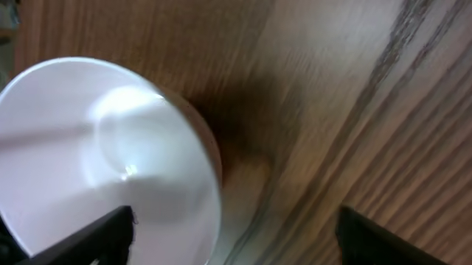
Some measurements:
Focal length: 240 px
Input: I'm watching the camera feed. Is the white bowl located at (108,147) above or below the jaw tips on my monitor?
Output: Above
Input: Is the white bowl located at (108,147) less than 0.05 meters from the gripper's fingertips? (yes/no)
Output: No
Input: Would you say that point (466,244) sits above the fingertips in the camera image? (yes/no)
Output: No
